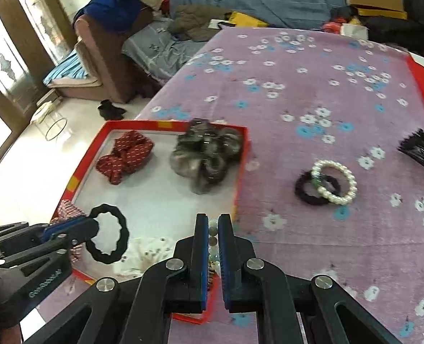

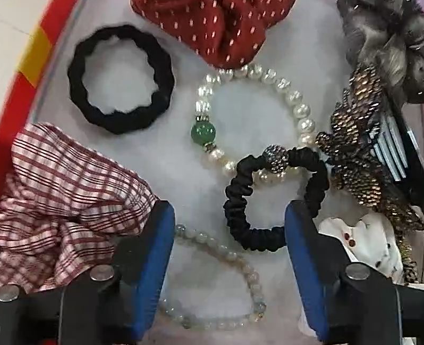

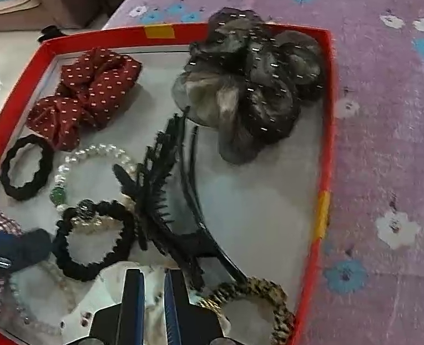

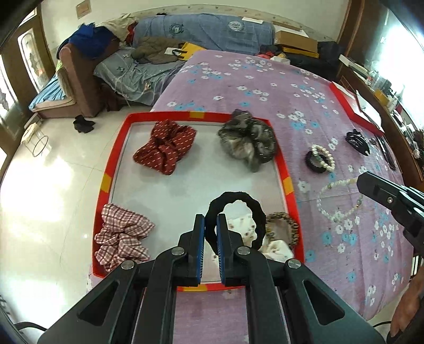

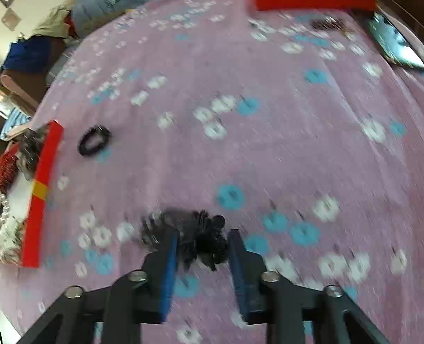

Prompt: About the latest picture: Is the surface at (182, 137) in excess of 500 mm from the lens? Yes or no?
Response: no

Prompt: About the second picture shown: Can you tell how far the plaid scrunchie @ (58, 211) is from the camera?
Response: The depth is 116 mm.

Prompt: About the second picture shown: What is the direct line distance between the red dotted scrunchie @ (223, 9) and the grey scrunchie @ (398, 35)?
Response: Roughly 125 mm.

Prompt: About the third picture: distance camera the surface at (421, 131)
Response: It's 201 mm away.

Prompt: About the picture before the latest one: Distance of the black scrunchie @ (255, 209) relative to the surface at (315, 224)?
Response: About 171 mm.

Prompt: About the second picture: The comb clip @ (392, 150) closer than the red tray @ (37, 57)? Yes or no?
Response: no

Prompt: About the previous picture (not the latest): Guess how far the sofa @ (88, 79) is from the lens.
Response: About 998 mm.

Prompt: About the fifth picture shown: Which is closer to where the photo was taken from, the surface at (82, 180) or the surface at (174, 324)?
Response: Going with the surface at (174, 324).

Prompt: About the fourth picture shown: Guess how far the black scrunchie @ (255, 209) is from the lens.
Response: Approximately 130 mm.

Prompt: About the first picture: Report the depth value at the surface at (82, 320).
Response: I'd say 50 mm.

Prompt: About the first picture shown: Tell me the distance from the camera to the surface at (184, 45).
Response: It's 1391 mm away.

